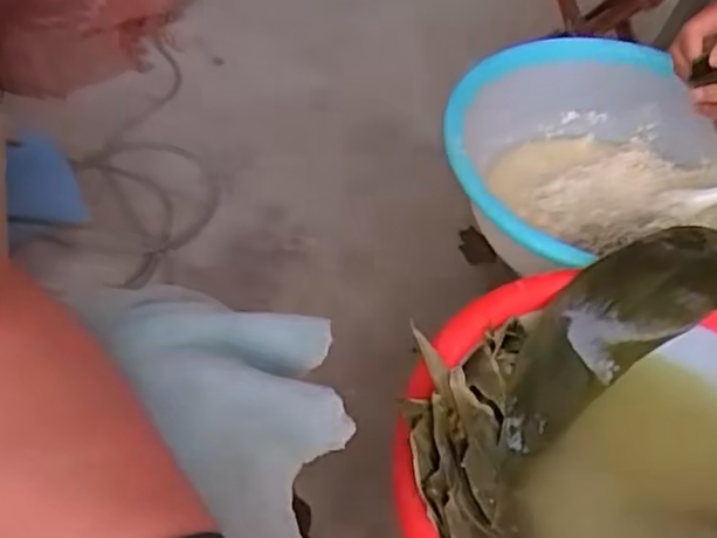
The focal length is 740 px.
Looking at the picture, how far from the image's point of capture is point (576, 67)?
2.845 feet

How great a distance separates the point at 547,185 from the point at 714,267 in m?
0.24

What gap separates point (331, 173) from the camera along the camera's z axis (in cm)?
120.1

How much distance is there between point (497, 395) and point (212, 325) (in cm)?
29.2

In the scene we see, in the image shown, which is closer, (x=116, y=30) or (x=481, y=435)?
(x=481, y=435)

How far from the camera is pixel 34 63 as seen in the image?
4.599 ft

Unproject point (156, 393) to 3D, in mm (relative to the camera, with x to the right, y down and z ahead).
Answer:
(-97, 60, 358)

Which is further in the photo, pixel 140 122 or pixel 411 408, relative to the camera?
pixel 140 122

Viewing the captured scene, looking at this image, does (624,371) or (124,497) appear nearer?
(124,497)

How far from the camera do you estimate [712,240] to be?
693 millimetres

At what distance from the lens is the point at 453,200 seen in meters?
1.22

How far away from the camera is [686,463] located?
0.59 metres

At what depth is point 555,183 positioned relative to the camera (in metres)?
0.83

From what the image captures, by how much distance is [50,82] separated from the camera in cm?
140.4

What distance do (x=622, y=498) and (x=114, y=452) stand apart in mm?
429

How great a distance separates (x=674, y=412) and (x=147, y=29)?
1.30m

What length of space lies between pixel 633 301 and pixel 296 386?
0.35 metres

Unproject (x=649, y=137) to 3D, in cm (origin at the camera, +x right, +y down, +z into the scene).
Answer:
(35.6, -16.1, 90.3)

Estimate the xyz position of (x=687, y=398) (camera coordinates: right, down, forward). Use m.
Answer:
(0.273, 0.107, 0.613)

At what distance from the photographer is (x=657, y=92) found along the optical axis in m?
0.86

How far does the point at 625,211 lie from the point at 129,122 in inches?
38.75

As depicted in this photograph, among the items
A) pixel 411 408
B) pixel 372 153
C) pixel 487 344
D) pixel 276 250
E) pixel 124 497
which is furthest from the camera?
pixel 372 153

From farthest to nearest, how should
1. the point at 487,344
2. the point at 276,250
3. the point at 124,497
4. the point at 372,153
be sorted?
the point at 372,153 > the point at 276,250 > the point at 487,344 > the point at 124,497
